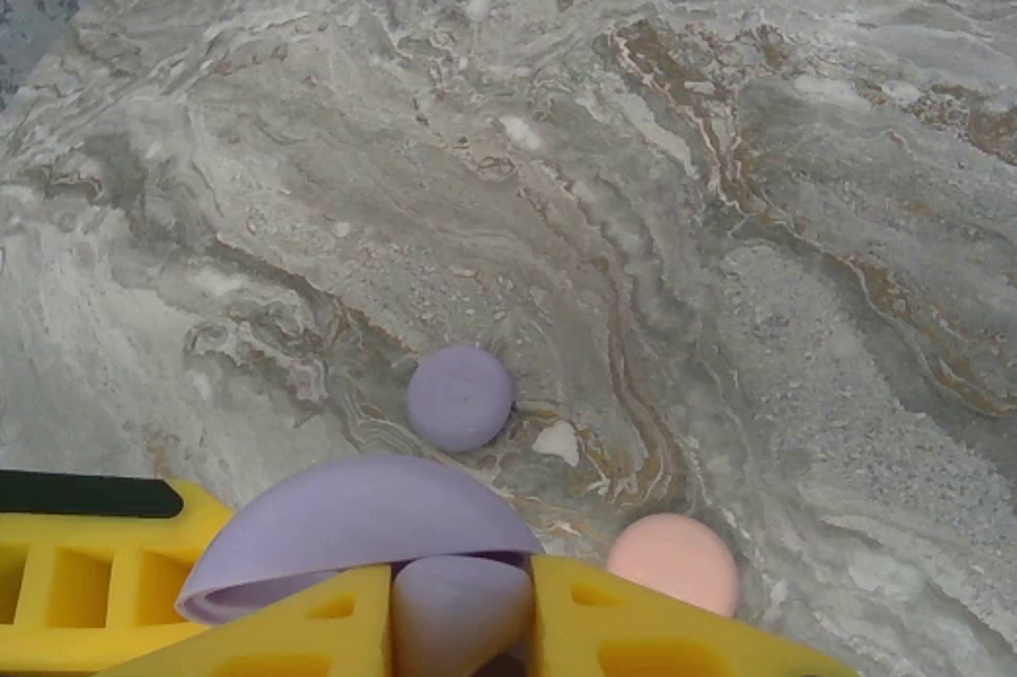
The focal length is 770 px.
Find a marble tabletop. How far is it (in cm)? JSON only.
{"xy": [765, 233], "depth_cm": 35.2}
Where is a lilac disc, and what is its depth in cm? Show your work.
Pixel: (460, 398)
Edges: (460, 345), (460, 452)
Size in pixels = 452 − 345 = 107 px
Actual size ≈ 4.9 cm
Depth = focal length × actual size ÷ size in pixels = 770 × 4.9 ÷ 107 = 35.3 cm
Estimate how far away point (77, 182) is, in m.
0.529
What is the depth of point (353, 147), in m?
0.460
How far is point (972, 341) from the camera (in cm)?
30.4
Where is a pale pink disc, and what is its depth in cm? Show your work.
Pixel: (675, 562)
Edges: (623, 534), (737, 579)
Size in pixels = √((737 − 623)² + (579 − 534)²) = 123 px
Actual size ≈ 4.4 cm
Depth = focal length × actual size ÷ size in pixels = 770 × 4.4 ÷ 123 = 27.5 cm
